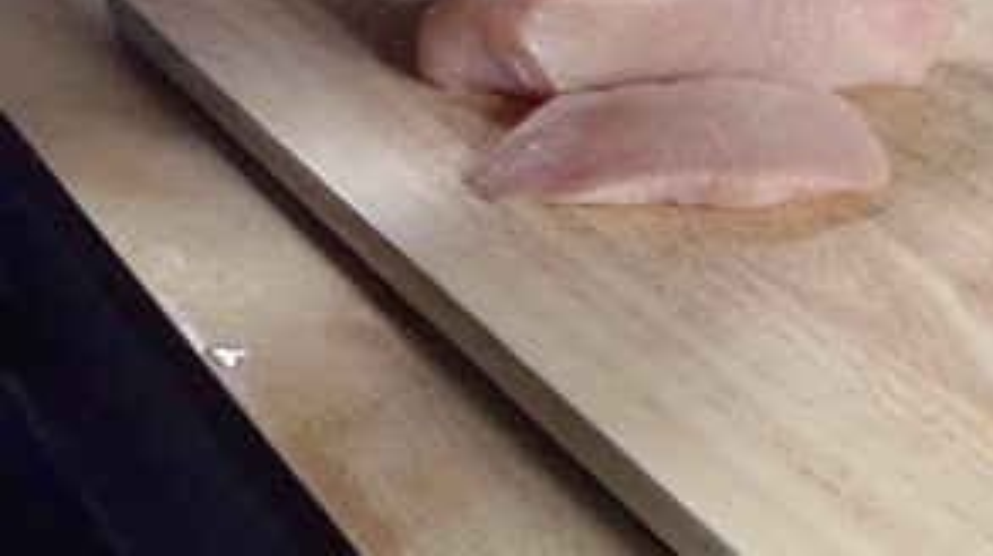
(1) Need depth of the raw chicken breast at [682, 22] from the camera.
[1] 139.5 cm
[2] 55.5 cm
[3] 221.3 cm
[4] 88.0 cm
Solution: [4]
